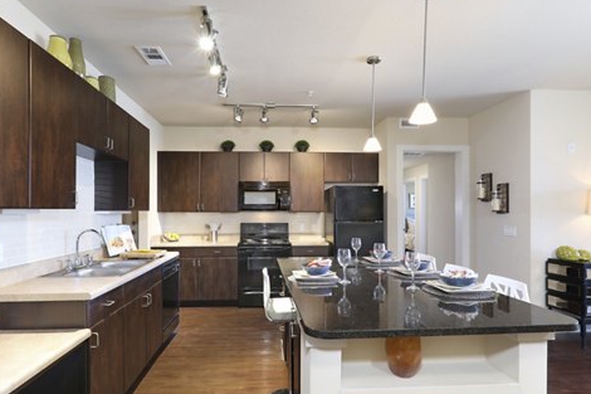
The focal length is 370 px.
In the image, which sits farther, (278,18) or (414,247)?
(414,247)

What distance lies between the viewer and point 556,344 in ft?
12.3

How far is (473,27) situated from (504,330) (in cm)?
224

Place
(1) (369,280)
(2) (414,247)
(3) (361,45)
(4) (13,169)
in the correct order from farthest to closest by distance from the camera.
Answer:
1. (2) (414,247)
2. (3) (361,45)
3. (1) (369,280)
4. (4) (13,169)

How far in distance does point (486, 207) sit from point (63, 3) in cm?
490

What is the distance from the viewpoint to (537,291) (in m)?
4.05

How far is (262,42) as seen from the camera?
291 cm

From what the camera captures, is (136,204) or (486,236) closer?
(136,204)

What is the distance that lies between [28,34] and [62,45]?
0.87 ft

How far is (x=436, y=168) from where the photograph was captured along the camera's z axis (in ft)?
23.1

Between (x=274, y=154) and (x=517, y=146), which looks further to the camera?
(x=274, y=154)

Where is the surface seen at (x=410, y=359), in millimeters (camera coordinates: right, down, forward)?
(492, 698, 1556)

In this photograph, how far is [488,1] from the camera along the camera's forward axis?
244 centimetres

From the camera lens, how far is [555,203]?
4.09 meters

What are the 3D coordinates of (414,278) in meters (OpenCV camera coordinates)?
(0.75, 0.52, 2.31)

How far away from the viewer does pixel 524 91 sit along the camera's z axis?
165 inches

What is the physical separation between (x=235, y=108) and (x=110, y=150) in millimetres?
1881

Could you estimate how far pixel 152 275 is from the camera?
2994 mm

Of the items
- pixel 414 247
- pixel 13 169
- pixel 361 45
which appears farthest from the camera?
pixel 414 247

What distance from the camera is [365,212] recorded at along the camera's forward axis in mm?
5001

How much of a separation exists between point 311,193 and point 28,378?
14.3 feet

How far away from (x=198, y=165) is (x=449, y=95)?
341 centimetres

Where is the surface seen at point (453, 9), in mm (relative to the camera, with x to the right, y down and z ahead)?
(1032, -1226, 2515)
